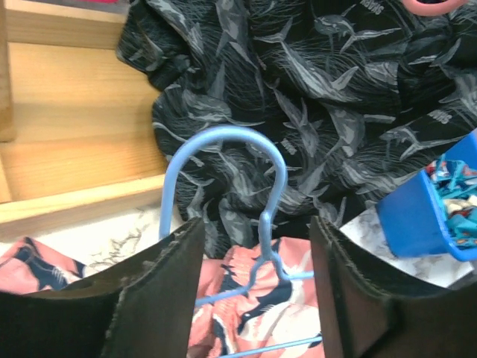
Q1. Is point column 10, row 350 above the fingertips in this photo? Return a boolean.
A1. false

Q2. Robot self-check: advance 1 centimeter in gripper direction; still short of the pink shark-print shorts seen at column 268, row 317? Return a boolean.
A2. true

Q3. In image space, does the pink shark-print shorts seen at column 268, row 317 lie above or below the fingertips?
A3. below

